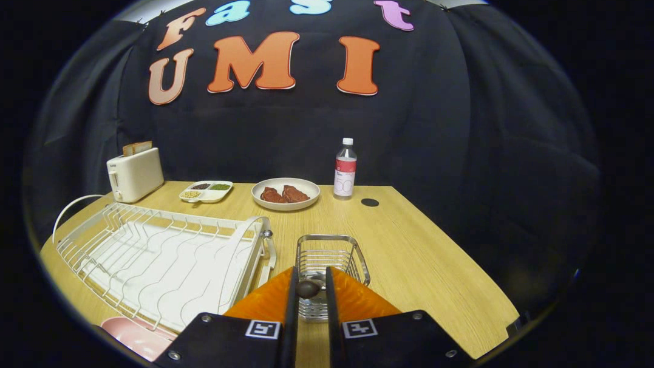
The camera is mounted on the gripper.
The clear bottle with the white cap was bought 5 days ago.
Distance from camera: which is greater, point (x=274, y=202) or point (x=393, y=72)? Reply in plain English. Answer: Seen from the camera, of point (x=274, y=202) and point (x=393, y=72) the further one is point (x=393, y=72).
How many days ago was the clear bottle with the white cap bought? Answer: It was bought 5 days ago.
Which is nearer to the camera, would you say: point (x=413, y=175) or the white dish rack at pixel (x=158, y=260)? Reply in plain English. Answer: In the depth comparison of point (x=413, y=175) and the white dish rack at pixel (x=158, y=260), the closer one is the white dish rack at pixel (x=158, y=260).
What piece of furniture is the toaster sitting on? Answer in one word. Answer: Table
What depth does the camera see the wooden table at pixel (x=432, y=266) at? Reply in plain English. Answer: The camera sees the wooden table at pixel (x=432, y=266) at a depth of 287mm.
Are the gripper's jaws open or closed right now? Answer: Nearly closed, around something dark
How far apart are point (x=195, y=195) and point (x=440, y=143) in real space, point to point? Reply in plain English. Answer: The estimated distance from point (x=440, y=143) to point (x=195, y=195) is 900mm.
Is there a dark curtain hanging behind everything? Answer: Yes, a black one.
